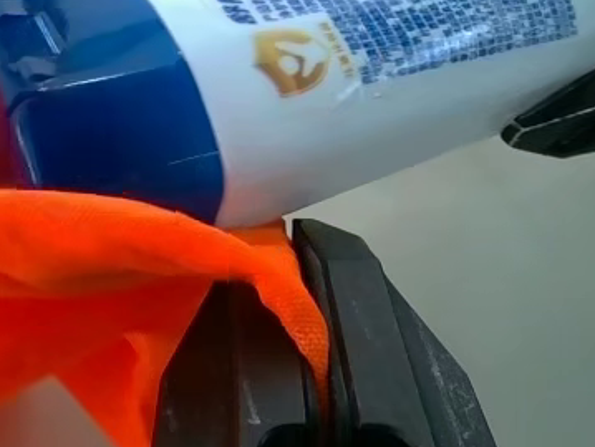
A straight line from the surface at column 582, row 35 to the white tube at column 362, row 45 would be 52 mm long.
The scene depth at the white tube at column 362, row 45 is 92 mm.
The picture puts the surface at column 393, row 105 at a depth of 97 mm.
